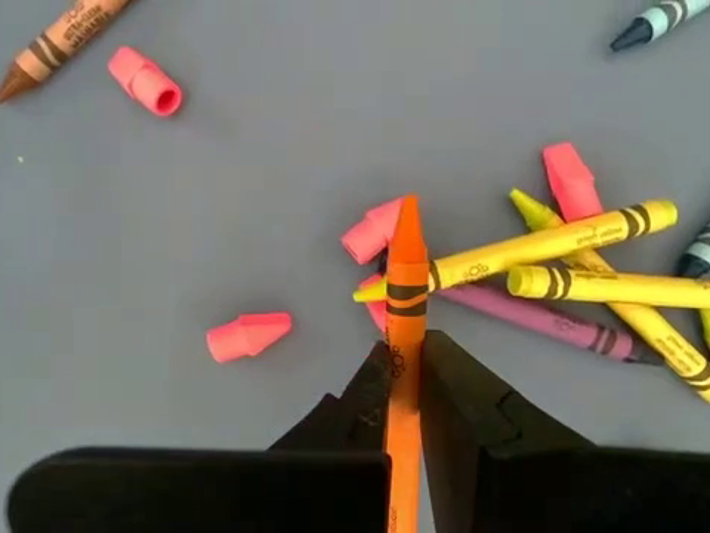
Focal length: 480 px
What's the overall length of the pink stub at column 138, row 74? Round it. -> About 1 inch.
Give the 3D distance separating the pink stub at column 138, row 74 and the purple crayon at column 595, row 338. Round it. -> About 6 inches.
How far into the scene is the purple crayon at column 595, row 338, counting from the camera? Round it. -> About 6 inches.
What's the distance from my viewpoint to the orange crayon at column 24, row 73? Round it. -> About 5 inches.
